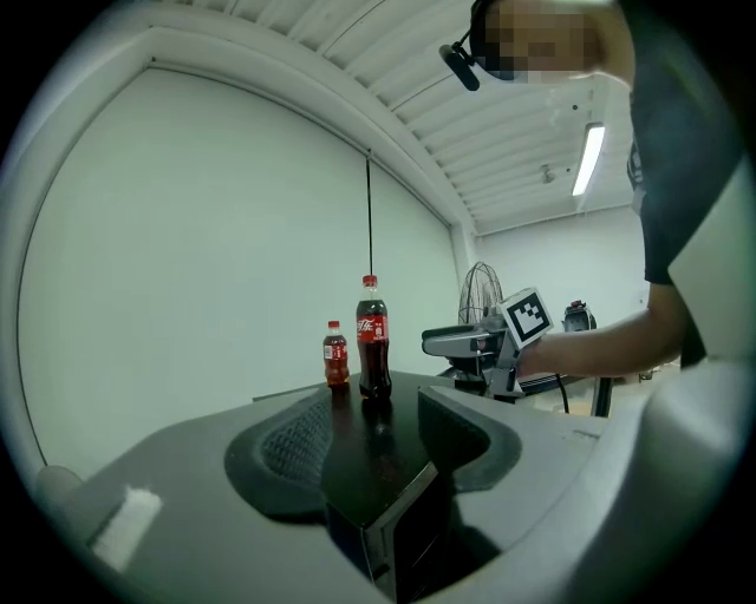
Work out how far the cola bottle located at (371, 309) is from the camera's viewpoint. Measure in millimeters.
~320 millimeters

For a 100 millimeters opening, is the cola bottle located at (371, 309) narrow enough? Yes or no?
yes

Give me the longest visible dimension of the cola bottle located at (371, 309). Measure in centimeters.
~23.4 centimeters

